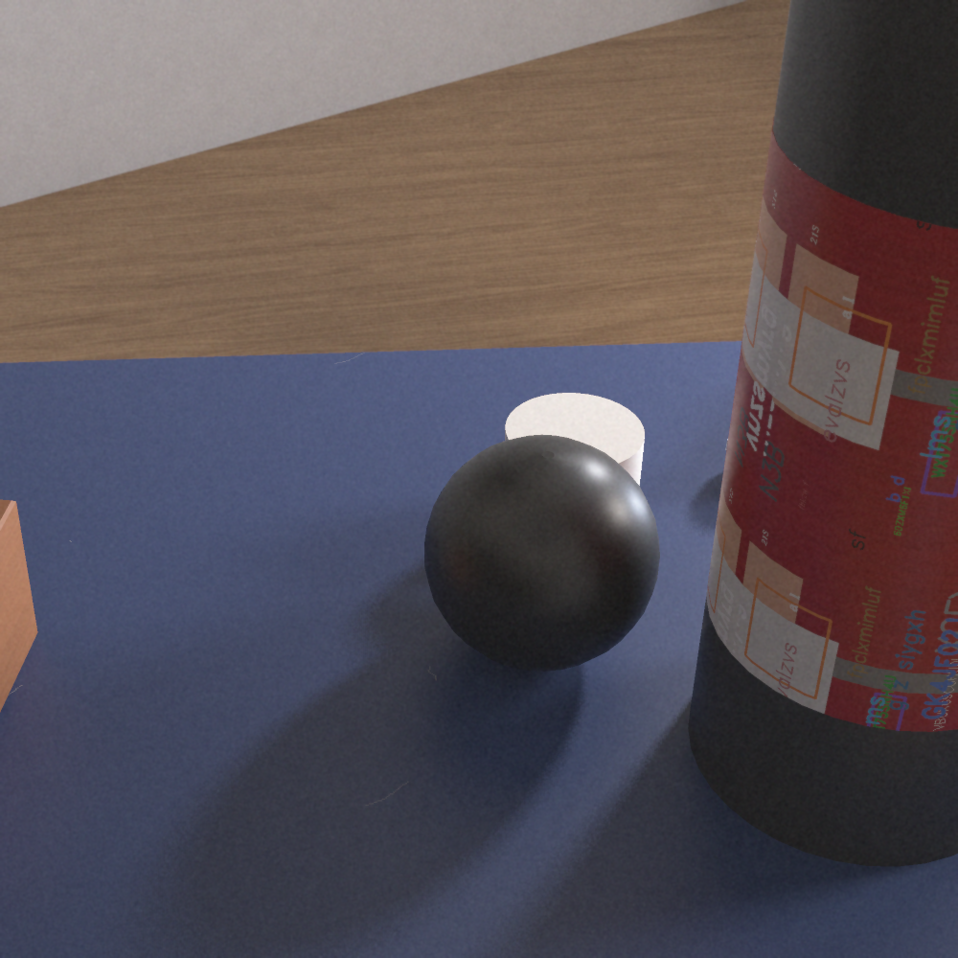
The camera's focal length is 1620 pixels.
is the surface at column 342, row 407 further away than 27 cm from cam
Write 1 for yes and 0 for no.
1

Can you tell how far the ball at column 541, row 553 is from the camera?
36.2 cm

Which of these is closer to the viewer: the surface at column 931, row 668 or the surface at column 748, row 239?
the surface at column 931, row 668

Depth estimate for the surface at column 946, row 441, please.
28.7 cm

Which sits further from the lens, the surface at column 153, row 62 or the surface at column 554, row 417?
the surface at column 153, row 62

